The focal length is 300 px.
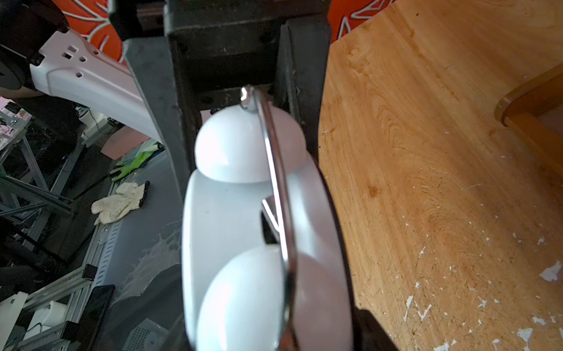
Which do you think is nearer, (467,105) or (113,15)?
(113,15)

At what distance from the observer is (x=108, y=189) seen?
867mm

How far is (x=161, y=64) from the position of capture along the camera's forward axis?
13.0 centimetres

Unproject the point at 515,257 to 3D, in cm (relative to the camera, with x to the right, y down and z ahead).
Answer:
(20.5, 6.7, 27.6)

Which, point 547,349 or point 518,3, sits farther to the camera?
point 518,3

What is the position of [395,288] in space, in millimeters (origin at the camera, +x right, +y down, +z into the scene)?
(115, 106, 318)

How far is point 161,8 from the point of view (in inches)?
5.15

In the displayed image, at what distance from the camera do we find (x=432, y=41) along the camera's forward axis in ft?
1.494

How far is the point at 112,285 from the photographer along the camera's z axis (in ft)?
1.987

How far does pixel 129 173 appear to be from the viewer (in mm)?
842

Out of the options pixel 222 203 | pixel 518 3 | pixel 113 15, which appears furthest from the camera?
pixel 518 3

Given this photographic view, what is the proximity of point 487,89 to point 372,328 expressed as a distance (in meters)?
0.384

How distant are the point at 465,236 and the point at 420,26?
1.106ft

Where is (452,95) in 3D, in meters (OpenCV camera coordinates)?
(0.220, -0.098, 0.391)

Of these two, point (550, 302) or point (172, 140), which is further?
point (550, 302)

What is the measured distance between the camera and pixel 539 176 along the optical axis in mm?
294

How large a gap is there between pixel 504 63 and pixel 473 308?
276 millimetres

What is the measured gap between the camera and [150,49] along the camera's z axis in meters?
0.129

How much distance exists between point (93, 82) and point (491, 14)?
51.6 centimetres

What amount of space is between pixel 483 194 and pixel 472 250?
57 mm

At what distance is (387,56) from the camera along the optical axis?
0.495 meters

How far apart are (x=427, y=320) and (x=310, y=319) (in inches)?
10.50

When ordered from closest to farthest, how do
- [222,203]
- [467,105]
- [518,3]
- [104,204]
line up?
[222,203] → [467,105] → [518,3] → [104,204]
